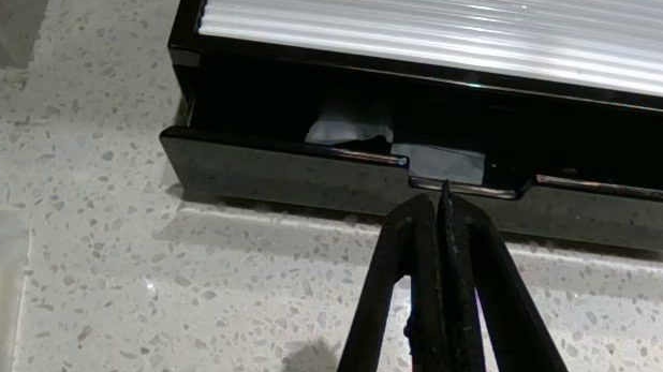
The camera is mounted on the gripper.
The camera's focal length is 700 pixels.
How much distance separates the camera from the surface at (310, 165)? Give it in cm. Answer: 24.4 centimetres
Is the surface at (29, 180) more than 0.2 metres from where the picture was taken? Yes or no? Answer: Yes
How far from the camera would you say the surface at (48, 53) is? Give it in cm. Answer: 32.6 centimetres
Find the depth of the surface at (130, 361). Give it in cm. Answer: 26.0 centimetres
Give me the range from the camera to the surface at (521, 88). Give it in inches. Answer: 9.4 inches
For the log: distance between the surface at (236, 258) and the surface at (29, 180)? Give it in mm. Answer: 92 millimetres
